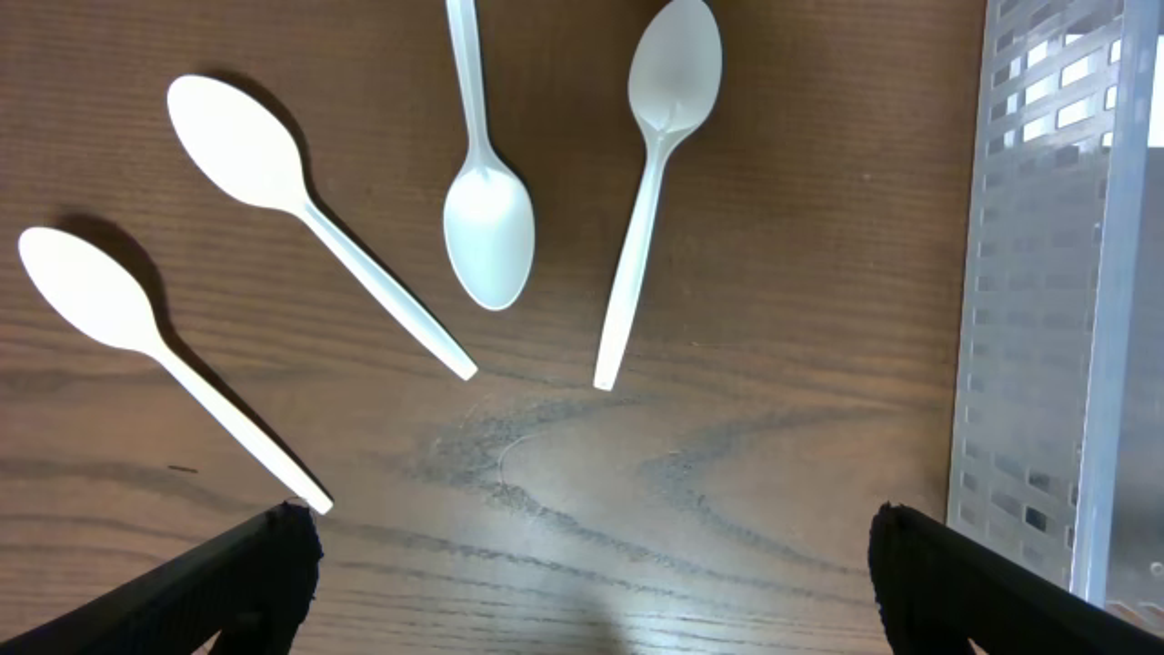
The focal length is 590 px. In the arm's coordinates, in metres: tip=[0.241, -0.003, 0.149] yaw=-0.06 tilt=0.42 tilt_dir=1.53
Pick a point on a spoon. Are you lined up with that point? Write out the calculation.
Spoon: pixel (237, 139)
Spot straight below the gripper: (589, 394)
Gap right in the picture ≈ -0.148 m
Gap up in the picture ≈ 0.106 m
Picture right, in the arm's axes = (cos(yaw), sin(yaw)) = (cos(-0.06), sin(-0.06)) = (0.998, -0.060)
Picture up, in the arm's axes = (-sin(yaw), cos(yaw)) = (0.060, 0.998)
Move = gap right · picture right + gap up · picture up = -0.148 · (0.998, -0.060) + 0.106 · (0.060, 0.998) = (-0.141, 0.115) m
Goal = tip + move = (0.241, -0.003) + (-0.141, 0.115) = (0.100, 0.112) m
Distance to move = √((-0.141)² + 0.115²) = 0.182 m
Lined up (within 0.02 m)? 0.182 ≥ 0.02, so no
